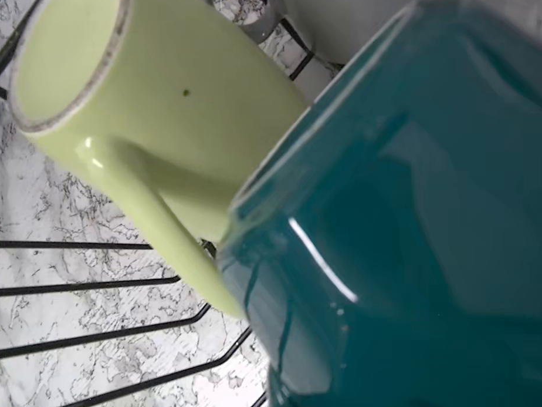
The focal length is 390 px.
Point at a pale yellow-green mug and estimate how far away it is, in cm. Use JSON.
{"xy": [147, 96], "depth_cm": 10.3}
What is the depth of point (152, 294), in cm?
25.5
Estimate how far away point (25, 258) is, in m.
0.329
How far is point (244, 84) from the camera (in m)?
0.120
